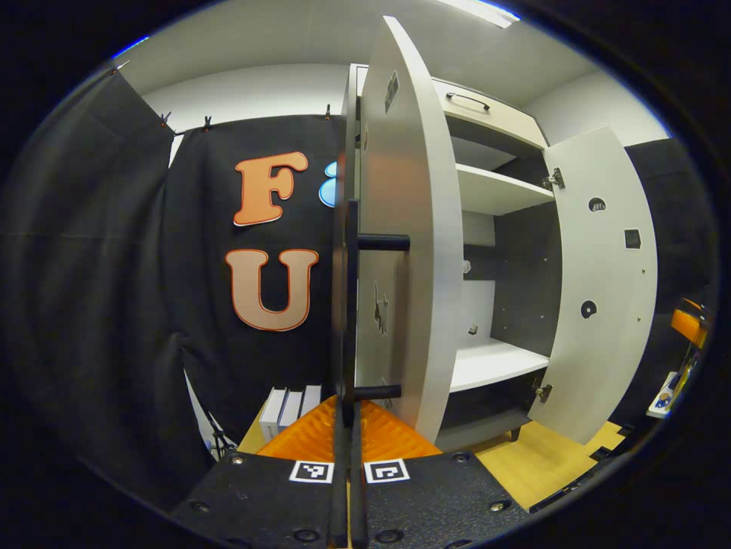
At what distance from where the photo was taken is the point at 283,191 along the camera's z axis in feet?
1.88

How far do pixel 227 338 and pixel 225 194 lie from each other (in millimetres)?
463

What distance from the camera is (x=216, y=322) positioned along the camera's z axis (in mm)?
584

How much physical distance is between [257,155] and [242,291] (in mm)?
434

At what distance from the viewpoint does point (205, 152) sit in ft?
1.78

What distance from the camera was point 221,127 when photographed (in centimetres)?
53.9

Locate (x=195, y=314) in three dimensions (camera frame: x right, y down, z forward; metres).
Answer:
(-0.495, 0.132, 0.577)

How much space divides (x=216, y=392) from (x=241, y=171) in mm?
777

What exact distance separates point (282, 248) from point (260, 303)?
173 mm

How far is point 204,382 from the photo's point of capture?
23.22 inches

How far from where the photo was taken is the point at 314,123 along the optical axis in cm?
56.0

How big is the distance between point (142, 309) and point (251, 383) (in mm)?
429

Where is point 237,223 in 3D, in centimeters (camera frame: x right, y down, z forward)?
(-33.8, -15.8, 57.0)

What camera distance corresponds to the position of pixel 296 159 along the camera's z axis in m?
0.57

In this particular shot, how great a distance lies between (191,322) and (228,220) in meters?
0.36

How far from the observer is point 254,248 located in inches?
22.85

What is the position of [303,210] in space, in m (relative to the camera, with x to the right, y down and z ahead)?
(-0.154, -0.185, 0.580)

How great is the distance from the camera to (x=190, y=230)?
559 millimetres
